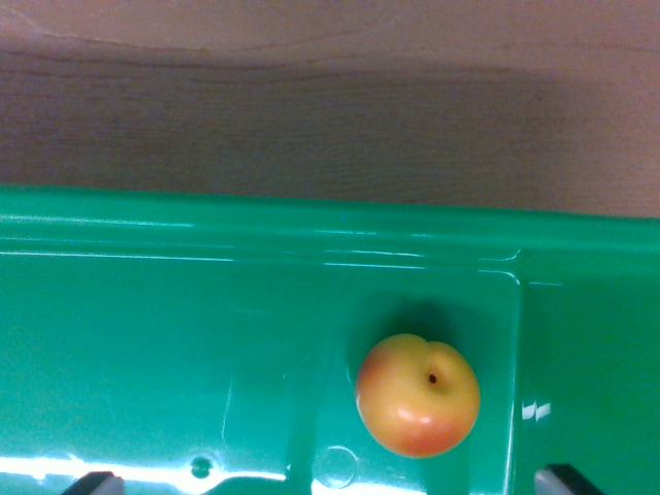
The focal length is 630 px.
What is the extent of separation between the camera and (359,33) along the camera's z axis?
1.097 feet

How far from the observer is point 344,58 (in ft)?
1.099

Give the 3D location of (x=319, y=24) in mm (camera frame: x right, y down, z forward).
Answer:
(-8, -121, 332)

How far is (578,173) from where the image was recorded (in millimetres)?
353

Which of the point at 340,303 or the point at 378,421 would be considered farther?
the point at 340,303

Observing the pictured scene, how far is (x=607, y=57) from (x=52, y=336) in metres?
0.333

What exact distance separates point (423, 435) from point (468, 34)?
0.209m

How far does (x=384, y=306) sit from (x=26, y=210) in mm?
197

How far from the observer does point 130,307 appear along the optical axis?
0.334 m

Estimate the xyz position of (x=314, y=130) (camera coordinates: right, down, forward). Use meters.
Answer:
(-0.011, -0.066, 0.338)

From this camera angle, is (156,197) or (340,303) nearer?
(156,197)

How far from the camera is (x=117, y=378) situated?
33.7 cm

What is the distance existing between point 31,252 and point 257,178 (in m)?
0.121

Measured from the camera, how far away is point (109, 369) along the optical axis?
0.336 m

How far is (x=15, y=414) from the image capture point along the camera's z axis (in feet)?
1.095

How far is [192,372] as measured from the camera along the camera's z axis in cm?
34.1

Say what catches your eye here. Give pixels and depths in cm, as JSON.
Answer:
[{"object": "green plastic tray", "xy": [156, 340], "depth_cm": 33.7}, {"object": "ridge", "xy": [514, 371], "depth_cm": 35.6}, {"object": "round yellow-orange peach", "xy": [418, 394], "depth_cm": 29.7}, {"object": "brown wooden tabletop", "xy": [310, 113], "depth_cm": 33.6}]

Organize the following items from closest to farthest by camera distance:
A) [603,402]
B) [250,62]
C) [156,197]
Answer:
[156,197] → [603,402] → [250,62]
